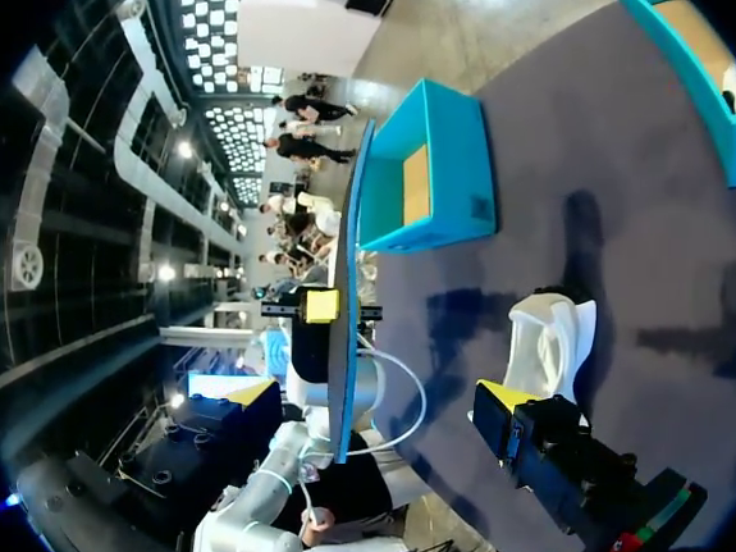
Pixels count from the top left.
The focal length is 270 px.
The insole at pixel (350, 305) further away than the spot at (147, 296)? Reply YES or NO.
NO
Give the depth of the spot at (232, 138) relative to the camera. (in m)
6.520 m
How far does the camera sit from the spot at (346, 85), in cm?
515.8 cm
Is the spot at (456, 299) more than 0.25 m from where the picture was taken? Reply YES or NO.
YES
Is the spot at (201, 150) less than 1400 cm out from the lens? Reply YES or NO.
YES
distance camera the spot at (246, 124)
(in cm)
631.1 cm
